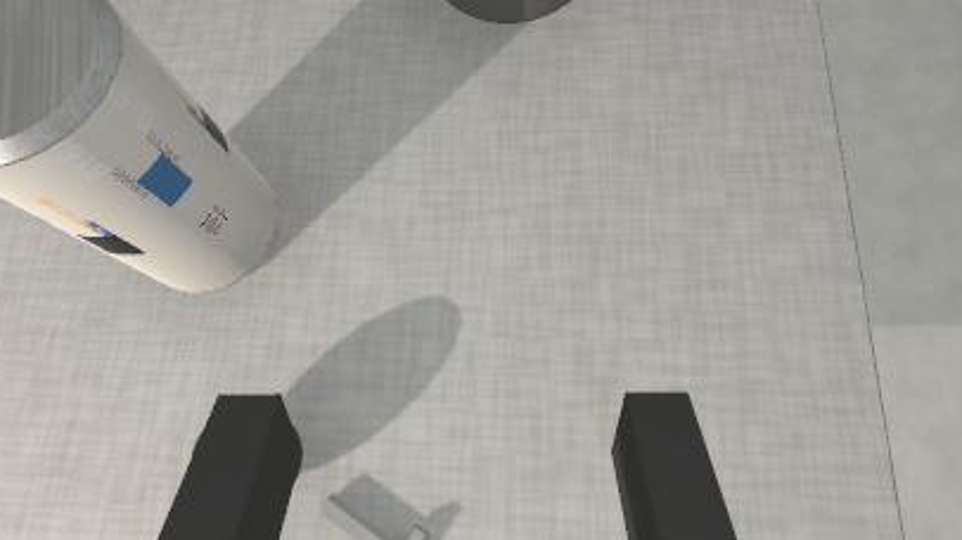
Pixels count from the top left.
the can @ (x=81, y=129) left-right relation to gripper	Left
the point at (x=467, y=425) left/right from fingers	Right 0.1 centimetres
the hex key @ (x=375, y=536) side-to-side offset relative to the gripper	Left 3.4 centimetres
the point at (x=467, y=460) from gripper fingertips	10.8 centimetres
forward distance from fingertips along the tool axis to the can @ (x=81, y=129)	6.6 centimetres
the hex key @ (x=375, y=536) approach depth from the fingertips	2.4 centimetres
